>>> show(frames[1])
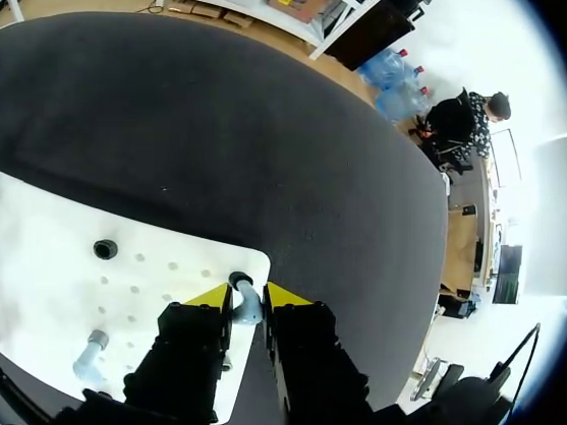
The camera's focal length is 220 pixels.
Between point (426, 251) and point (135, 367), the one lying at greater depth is point (426, 251).
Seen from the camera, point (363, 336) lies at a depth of 18.7 cm.
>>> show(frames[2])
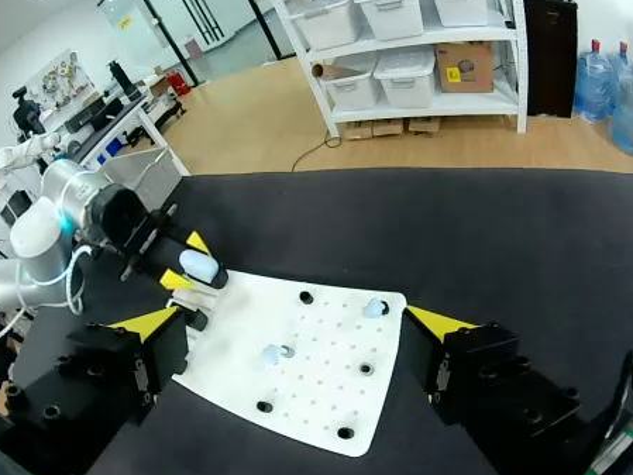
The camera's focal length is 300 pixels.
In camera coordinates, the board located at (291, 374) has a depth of 26.4 cm.
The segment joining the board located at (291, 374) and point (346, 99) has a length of 159.0 cm.
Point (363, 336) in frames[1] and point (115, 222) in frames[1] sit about 23.7 cm from each other.
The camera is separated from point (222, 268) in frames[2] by 33.8 cm.
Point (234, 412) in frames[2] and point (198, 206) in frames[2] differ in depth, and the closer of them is point (234, 412) in frames[2].
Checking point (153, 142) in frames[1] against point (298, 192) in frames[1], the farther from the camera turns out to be point (298, 192) in frames[1].
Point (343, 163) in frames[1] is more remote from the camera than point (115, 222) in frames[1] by 9.2 cm.
